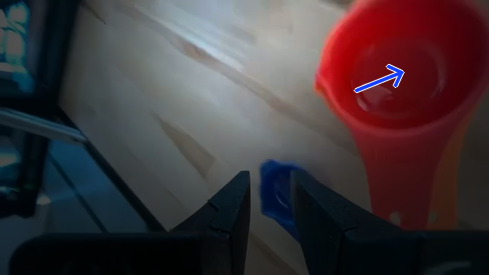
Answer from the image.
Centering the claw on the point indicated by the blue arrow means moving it 9.1 centimetres right and 3.9 centimetres up.
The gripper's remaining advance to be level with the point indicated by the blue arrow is 7.5 centimetres.
